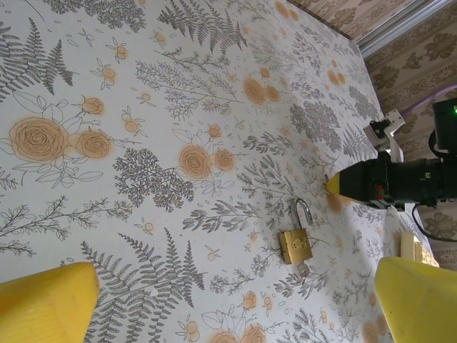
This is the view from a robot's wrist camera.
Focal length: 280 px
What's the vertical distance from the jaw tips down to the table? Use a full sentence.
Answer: To bring its tips level with the table, the hand must descend 0.173 meters.
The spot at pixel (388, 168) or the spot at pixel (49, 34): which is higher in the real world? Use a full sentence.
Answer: The one that's higher is the spot at pixel (388, 168).
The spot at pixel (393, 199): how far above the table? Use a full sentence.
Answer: Measured up from the table, the spot at pixel (393, 199) is at 0.099 meters.
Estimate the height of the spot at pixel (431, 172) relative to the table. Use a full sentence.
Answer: Relative to the table, the height of the spot at pixel (431, 172) is 0.148 meters.
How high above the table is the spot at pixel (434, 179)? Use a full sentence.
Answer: Measured up from the table, the spot at pixel (434, 179) is at 0.149 meters.
